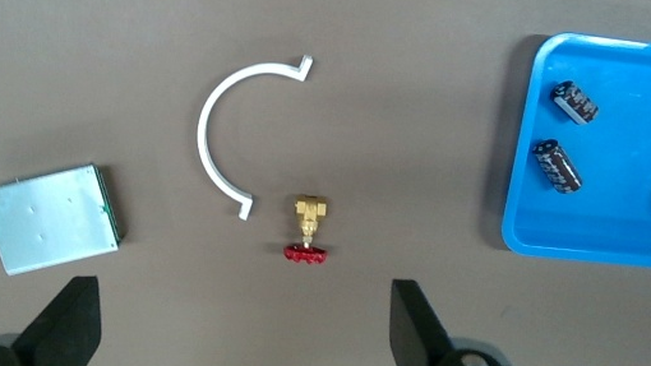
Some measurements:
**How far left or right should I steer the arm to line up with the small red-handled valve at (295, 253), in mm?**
right 32 millimetres

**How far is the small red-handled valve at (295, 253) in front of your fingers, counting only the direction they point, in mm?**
392 millimetres

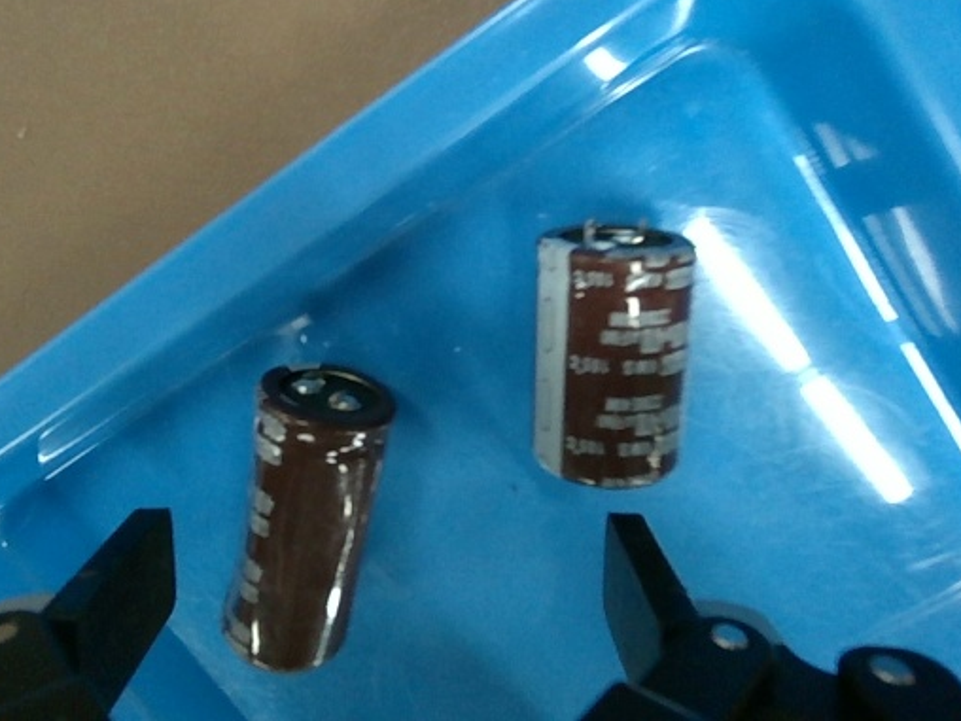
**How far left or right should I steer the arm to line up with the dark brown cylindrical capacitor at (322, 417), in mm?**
left 12 millimetres

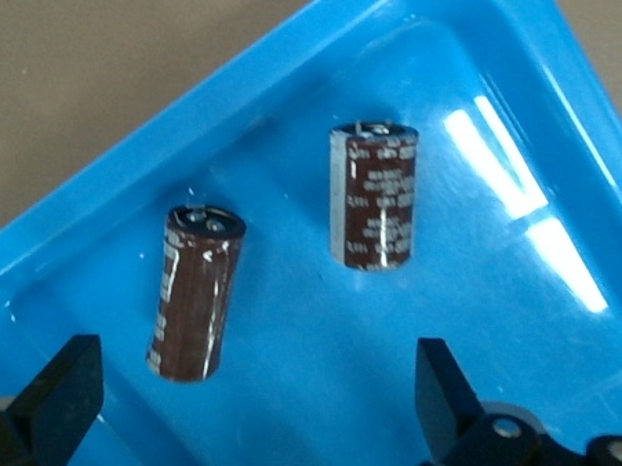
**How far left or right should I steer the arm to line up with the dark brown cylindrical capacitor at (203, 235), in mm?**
left 21 millimetres

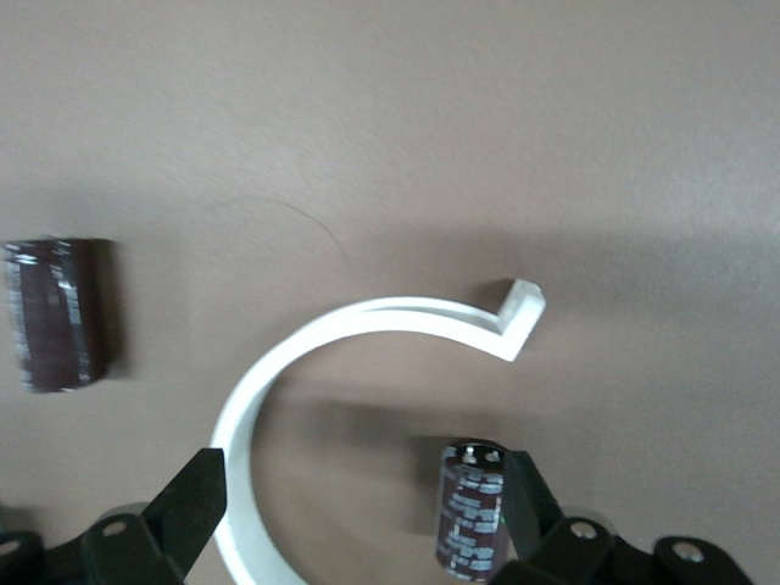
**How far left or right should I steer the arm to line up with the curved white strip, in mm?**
left 51 millimetres

